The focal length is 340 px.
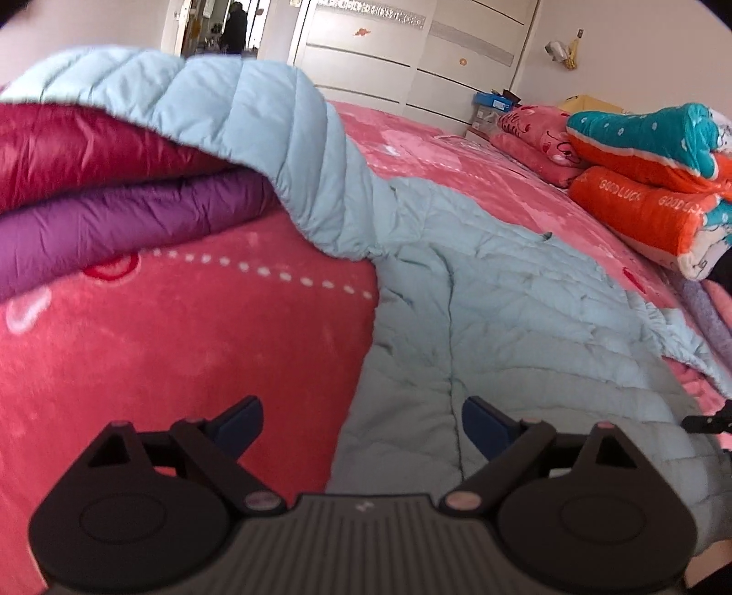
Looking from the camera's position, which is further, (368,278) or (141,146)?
(368,278)

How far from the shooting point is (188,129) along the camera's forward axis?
157 mm

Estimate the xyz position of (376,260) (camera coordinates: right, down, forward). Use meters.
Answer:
(0.009, -0.050, 0.283)

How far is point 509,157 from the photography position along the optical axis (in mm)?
1268

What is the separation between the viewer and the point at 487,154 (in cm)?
110.1

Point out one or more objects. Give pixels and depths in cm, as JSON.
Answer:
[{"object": "pink bed cover", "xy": [182, 347], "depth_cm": 17.8}]

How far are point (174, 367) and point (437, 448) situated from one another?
0.148 meters

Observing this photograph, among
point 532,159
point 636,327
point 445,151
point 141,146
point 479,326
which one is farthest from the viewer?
point 532,159

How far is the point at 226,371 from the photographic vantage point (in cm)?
17.7

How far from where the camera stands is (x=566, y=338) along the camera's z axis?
0.258 metres

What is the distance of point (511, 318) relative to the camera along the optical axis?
255 millimetres

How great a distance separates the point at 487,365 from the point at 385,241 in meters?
0.143

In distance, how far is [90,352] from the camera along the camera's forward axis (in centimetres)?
15.1

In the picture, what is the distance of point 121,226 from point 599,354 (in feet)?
1.317

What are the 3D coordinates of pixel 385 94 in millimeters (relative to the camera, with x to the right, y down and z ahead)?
(140, -1557, 1979)

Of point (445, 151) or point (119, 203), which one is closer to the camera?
point (119, 203)

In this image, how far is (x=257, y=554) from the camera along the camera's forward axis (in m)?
0.044

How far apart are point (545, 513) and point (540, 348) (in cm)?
21.4
